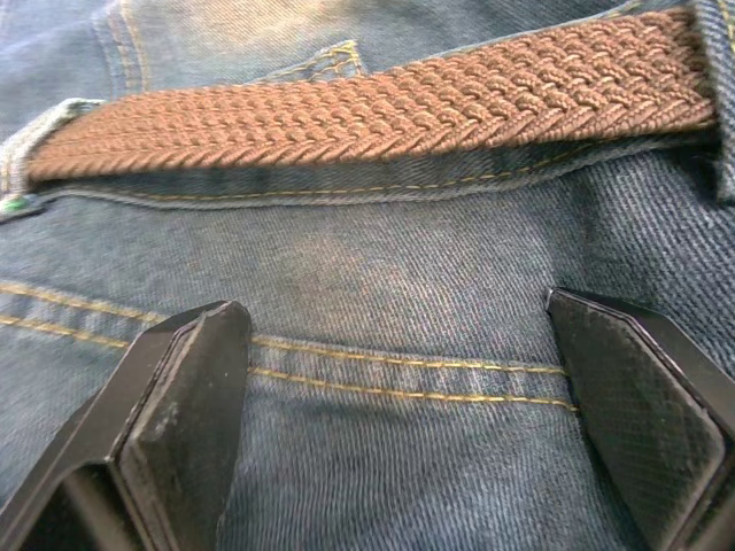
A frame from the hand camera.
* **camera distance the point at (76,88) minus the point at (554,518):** 8 cm
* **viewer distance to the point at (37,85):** 16 cm
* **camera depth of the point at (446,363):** 9 cm
